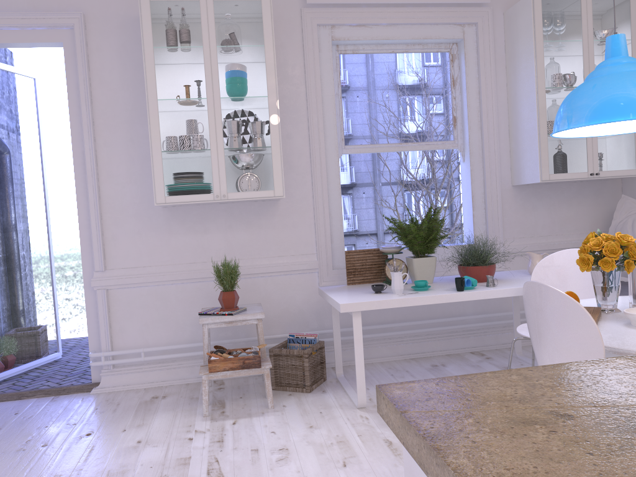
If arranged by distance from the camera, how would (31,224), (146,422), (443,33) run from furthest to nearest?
(31,224) > (443,33) > (146,422)

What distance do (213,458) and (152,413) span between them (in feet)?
2.70

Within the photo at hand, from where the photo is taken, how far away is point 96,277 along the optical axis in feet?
12.3

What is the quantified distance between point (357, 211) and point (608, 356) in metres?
5.73

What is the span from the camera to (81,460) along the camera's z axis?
8.78ft

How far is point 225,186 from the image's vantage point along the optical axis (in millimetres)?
3503

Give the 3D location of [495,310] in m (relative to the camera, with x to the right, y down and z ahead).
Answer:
(1.37, 0.55, 4.26)

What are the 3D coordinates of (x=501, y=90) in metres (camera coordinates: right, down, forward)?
(1.40, -1.13, 4.20)

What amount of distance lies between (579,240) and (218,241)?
110 inches

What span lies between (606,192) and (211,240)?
3108mm

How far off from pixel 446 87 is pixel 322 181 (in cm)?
126

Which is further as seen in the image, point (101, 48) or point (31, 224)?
point (31, 224)

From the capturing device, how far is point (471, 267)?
11.3 feet

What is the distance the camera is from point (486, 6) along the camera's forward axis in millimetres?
4158

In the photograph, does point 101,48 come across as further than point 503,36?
No

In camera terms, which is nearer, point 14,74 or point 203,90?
point 203,90

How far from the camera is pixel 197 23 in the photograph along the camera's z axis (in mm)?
3439

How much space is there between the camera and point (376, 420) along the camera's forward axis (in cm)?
294

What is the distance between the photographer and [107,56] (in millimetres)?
3734

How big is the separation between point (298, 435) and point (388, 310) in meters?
1.52

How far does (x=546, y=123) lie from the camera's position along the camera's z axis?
385 centimetres

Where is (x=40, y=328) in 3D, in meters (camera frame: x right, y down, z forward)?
(-2.28, 0.74, 4.53)

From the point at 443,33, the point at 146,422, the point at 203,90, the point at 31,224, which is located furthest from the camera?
the point at 31,224
